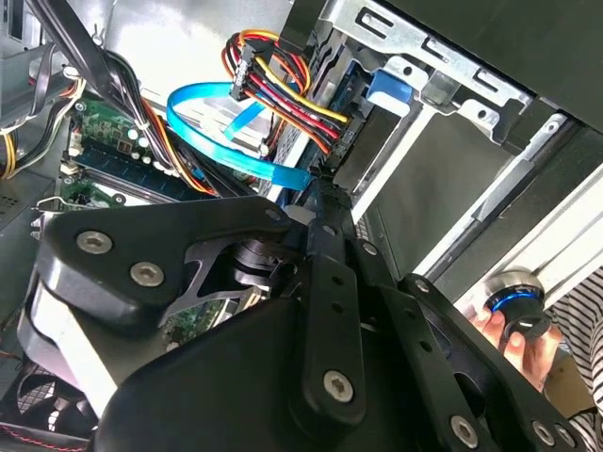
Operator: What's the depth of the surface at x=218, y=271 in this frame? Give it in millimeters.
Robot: 105 millimeters
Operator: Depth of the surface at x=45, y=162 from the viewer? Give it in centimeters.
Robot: 32.2 centimeters
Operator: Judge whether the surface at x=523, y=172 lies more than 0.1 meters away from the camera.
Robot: Yes
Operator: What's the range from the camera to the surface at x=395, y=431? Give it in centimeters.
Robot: 6.8 centimeters
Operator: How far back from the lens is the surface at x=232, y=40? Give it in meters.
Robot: 0.156 meters
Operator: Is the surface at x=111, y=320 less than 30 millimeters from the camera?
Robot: No
